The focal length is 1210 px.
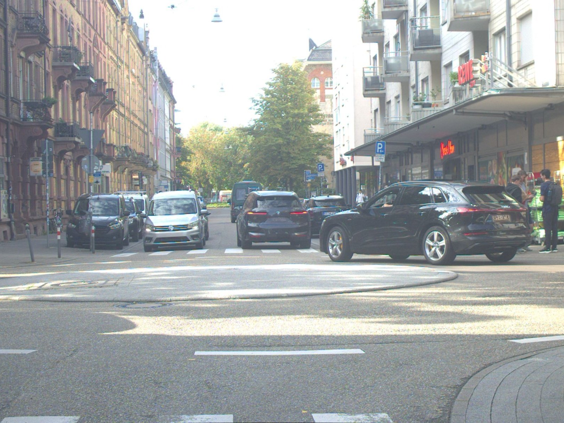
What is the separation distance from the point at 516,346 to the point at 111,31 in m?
70.3

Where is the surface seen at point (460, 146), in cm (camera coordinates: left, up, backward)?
(-638, 230, -4315)

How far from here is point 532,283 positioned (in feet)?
58.2

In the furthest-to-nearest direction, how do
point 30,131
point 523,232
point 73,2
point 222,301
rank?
1. point 73,2
2. point 30,131
3. point 523,232
4. point 222,301

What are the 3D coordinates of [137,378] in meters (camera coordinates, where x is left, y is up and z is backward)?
(1.14, -1.31, -9.56)

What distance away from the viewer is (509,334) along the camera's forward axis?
40.0 ft

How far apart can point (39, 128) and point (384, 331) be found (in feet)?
121

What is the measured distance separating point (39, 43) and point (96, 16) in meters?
23.0

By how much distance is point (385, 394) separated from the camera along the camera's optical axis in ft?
29.0

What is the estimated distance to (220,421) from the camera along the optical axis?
781 cm

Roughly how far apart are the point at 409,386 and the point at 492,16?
2707 centimetres

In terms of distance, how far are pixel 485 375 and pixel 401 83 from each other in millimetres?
47911

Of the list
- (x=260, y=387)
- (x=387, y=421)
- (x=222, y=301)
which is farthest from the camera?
(x=222, y=301)

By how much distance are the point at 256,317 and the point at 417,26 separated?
40691 mm

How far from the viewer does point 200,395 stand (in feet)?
28.8

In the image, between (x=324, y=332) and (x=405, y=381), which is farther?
(x=324, y=332)

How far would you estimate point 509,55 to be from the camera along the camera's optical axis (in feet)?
113

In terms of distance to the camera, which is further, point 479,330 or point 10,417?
point 479,330

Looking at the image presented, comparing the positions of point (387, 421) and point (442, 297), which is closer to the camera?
point (387, 421)

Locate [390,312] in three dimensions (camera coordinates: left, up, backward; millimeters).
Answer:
(-1260, -1159, -14032)

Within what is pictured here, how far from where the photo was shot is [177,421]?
307 inches

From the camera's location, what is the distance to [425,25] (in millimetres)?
50489

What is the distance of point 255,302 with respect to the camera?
50.8ft
